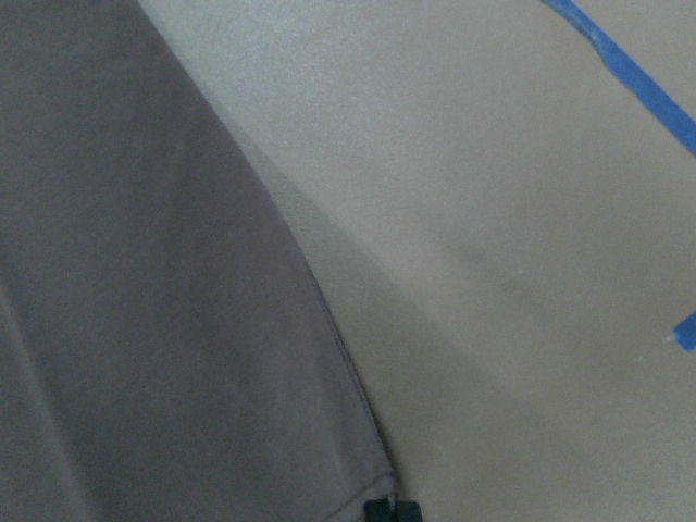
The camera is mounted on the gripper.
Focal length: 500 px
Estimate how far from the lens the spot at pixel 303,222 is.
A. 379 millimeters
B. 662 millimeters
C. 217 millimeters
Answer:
C
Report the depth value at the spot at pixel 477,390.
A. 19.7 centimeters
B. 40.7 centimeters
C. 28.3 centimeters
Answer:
A
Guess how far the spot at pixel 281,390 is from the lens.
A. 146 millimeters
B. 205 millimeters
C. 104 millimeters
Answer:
B
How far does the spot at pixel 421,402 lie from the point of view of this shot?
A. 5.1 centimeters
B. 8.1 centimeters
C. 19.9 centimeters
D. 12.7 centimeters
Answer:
C
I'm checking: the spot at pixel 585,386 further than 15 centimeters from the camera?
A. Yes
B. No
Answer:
A
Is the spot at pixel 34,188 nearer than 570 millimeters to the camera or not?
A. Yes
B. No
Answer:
A
